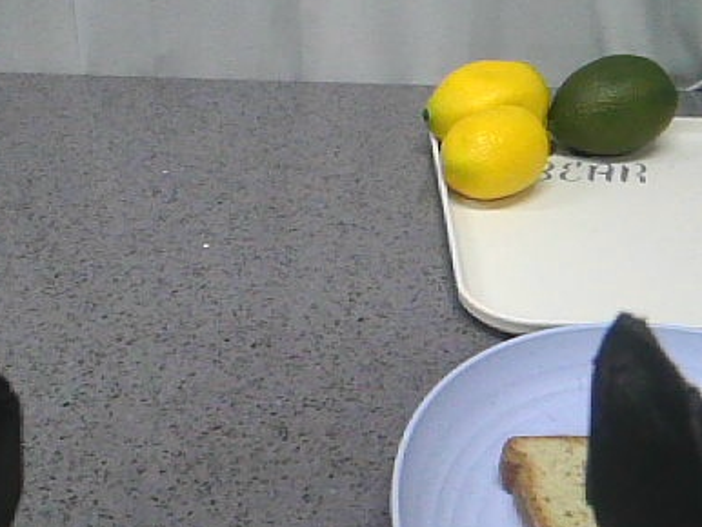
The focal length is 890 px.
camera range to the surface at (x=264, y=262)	495 mm
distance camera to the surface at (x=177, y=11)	711 mm
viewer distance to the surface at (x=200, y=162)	604 mm
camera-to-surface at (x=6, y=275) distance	476 mm
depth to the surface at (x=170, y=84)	731 mm
